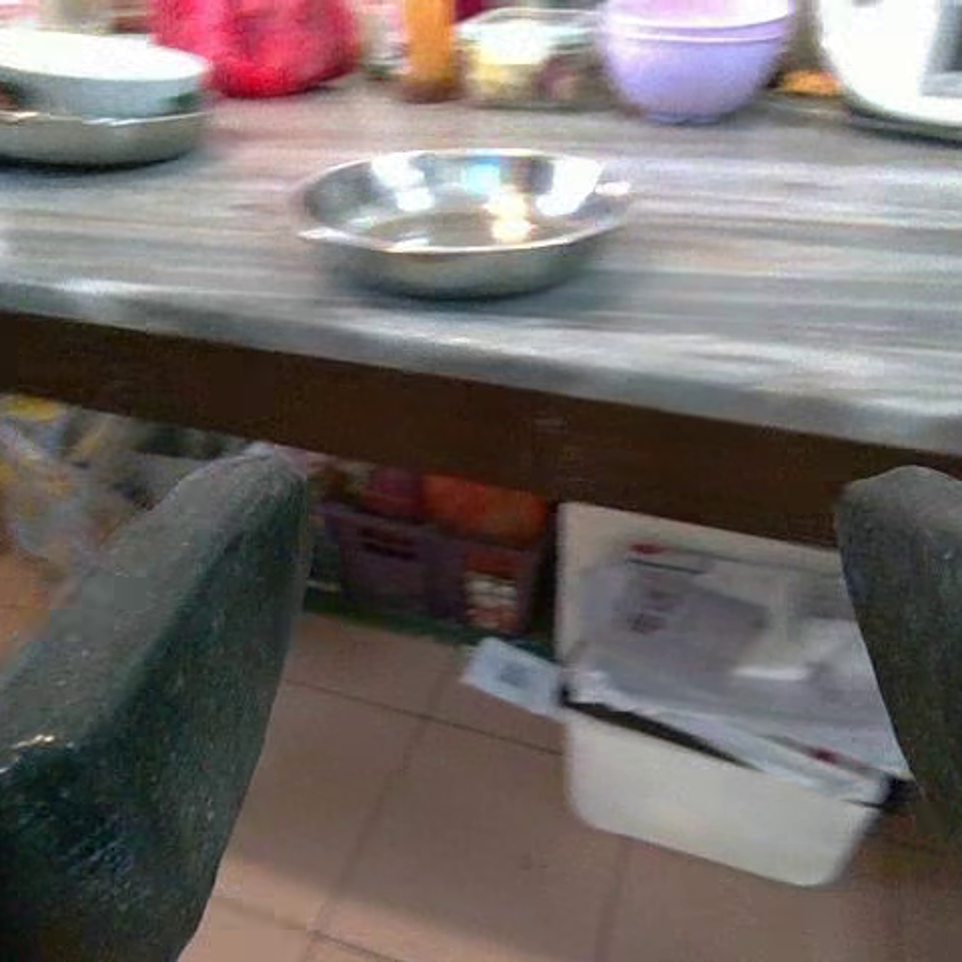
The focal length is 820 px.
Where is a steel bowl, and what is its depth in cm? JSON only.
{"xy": [461, 213], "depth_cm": 39.5}
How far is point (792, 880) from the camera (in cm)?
84.5
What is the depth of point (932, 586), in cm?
7.9
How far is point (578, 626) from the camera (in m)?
0.804
